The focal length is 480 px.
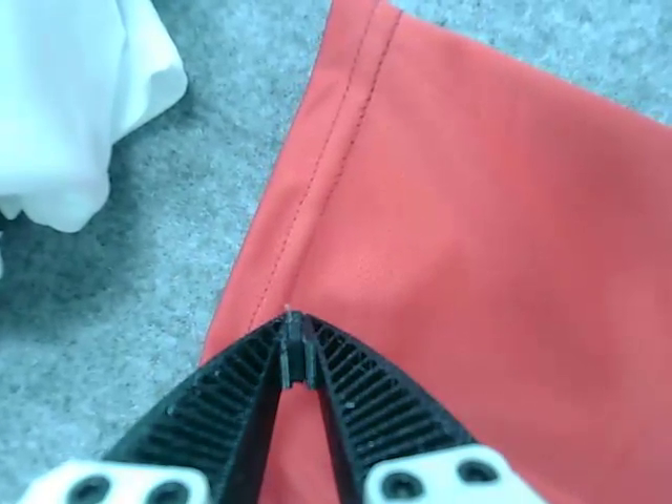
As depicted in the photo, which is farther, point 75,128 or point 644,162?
point 644,162

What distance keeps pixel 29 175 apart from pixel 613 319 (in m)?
0.15

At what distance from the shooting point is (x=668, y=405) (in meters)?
0.14

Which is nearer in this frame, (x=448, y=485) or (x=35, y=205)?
(x=448, y=485)

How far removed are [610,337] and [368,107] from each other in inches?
3.84

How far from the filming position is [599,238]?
139mm

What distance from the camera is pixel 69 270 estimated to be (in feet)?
0.45

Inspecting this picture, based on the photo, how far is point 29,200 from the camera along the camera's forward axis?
0.11 m

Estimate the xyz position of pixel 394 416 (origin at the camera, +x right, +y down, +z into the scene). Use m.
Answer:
(0.013, 0.031, 0.088)

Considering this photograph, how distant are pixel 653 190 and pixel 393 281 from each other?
0.08 metres

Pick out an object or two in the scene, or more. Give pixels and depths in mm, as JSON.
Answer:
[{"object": "crumpled white cloth", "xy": [63, 95], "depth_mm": 100}]

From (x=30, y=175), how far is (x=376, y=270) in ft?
0.28

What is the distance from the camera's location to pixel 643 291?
0.14 metres

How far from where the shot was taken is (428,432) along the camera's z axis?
8.4cm

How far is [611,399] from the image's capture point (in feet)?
0.47

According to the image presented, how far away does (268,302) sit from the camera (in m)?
0.13

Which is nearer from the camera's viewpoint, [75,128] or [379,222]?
[75,128]

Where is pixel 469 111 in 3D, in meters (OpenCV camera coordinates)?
(0.041, -0.038, 0.135)
